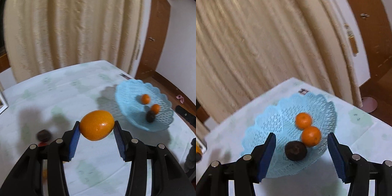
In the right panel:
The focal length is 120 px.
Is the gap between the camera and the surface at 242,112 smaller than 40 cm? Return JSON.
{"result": false}

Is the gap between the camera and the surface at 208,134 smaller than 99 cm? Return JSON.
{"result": true}

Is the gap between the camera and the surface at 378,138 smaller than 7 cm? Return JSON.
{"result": false}

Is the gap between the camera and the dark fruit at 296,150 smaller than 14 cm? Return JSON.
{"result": false}

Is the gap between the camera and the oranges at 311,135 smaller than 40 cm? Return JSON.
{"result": true}

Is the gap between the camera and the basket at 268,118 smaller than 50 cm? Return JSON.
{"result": true}

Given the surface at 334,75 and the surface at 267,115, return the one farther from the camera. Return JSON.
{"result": "surface at 334,75"}

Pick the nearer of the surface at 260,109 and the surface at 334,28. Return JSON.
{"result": "surface at 260,109"}

